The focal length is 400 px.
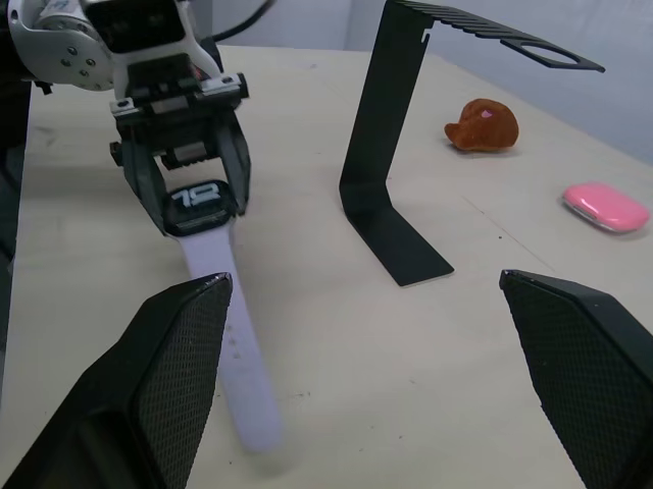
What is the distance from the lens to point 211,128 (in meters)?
0.245

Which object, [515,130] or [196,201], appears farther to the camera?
[515,130]

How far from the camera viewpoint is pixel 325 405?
0.221m

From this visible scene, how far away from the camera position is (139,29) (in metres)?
0.204

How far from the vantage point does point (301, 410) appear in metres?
0.216

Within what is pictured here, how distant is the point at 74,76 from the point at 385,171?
258 mm

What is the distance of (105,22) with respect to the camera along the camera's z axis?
19.5 centimetres

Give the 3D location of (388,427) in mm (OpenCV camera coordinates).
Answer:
(34, 100, 217)

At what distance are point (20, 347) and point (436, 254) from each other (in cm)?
29.7

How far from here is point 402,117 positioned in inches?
13.36

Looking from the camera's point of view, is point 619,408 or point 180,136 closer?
point 619,408

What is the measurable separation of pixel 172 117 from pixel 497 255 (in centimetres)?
29.0

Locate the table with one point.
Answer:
(347, 377)

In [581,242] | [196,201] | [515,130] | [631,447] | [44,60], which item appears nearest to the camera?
[631,447]

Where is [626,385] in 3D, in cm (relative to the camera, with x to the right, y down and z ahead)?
(4.6, 2.2, 6.1)

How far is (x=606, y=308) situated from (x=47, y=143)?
1.488 ft

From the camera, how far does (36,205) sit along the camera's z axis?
0.307 m

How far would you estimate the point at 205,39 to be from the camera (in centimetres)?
25.5
